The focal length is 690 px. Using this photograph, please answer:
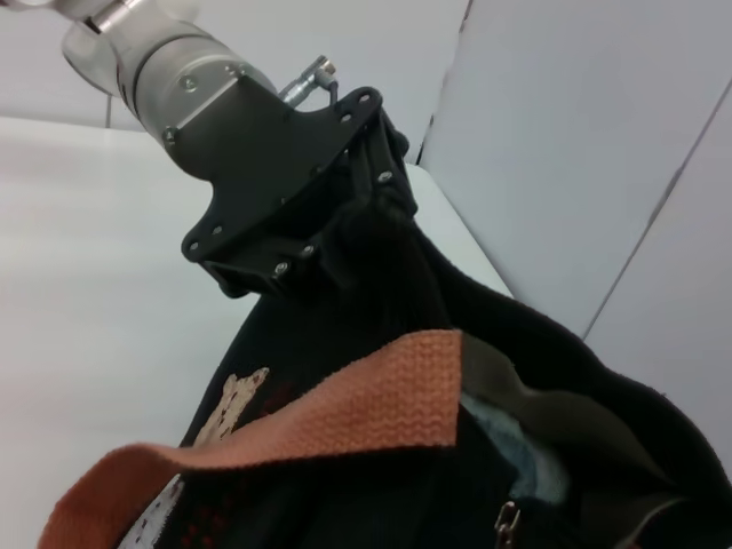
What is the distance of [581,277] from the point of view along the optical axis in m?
0.659

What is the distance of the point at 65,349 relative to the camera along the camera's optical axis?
0.513m

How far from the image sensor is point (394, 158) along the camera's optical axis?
220 millimetres

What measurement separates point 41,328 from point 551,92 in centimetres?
51.8

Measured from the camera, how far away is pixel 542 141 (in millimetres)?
719

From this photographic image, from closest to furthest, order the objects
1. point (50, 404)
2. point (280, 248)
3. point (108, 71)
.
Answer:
1. point (280, 248)
2. point (108, 71)
3. point (50, 404)

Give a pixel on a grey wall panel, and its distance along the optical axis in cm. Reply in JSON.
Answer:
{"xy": [596, 148], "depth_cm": 64.5}

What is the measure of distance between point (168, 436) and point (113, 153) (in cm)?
40.2

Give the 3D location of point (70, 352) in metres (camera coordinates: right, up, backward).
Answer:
(-0.222, -0.056, -0.511)

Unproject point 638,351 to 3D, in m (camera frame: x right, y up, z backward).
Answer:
(0.226, -0.064, -0.594)

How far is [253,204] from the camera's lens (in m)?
0.224

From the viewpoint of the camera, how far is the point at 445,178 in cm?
90.5

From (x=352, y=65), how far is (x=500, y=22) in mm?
185

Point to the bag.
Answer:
(378, 287)

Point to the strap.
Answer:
[342,413]

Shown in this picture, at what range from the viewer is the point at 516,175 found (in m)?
0.759

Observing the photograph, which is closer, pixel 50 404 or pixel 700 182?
pixel 50 404

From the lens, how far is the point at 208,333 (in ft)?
1.864

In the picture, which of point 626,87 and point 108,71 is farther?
point 626,87

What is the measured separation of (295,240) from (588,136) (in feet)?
1.673
